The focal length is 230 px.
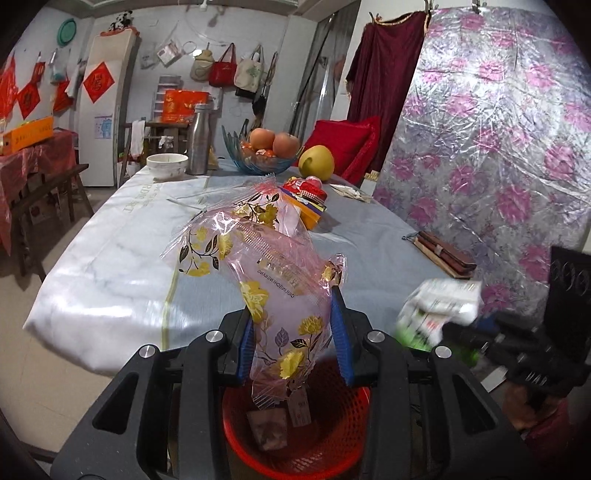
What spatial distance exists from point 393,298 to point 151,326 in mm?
303

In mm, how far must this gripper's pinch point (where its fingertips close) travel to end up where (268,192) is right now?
65

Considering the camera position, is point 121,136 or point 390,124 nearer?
point 390,124

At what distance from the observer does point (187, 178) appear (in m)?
0.55

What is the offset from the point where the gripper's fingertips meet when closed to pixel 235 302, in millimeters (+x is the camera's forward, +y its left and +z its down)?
(105, 66, 38)

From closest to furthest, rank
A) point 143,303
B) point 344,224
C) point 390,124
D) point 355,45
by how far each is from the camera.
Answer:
point 143,303
point 344,224
point 390,124
point 355,45

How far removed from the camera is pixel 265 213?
0.13 meters

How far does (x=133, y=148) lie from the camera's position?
5.379ft

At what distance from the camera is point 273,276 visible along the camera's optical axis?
10.1cm

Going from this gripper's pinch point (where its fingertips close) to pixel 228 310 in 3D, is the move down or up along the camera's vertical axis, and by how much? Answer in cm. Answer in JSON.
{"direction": "down", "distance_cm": 4.3}

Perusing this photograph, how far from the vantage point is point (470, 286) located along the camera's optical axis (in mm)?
138

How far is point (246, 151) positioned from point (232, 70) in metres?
2.00

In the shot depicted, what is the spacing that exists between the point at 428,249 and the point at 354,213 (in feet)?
0.71

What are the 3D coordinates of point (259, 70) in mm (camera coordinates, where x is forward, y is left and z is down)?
(1979, 399, -1816)

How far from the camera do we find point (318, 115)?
1631 mm

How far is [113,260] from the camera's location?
233 mm

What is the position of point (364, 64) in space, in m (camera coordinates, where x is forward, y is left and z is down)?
(1.028, -0.405, -1.032)

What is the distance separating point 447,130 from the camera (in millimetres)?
601

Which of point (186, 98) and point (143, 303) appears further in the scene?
point (186, 98)

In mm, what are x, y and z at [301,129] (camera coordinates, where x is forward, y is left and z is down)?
(2422, -64, -1235)

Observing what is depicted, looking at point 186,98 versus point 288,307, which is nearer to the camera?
point 288,307

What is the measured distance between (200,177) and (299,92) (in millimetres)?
2152

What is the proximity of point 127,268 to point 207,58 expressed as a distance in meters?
2.58

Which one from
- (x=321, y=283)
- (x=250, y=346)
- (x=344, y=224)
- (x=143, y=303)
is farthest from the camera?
(x=344, y=224)

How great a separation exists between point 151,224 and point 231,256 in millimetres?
314

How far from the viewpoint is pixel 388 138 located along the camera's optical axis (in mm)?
862

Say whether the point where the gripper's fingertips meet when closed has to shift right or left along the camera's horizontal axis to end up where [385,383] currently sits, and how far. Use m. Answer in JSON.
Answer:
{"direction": "right", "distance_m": 0.026}
